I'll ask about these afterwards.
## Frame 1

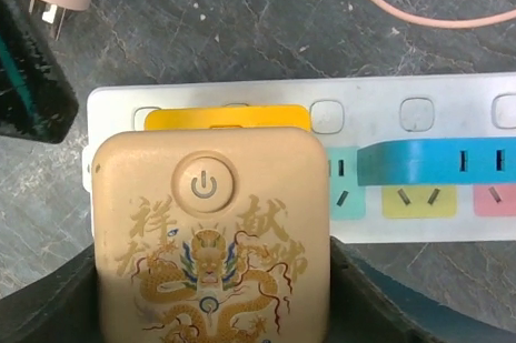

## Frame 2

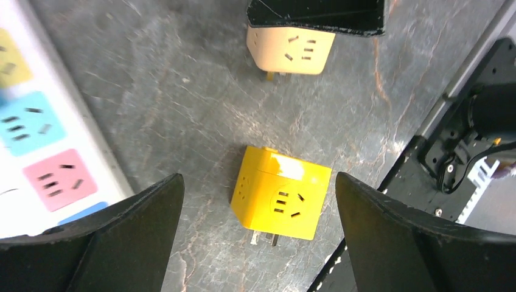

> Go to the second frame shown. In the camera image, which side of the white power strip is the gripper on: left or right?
right
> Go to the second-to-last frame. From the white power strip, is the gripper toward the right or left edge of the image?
left
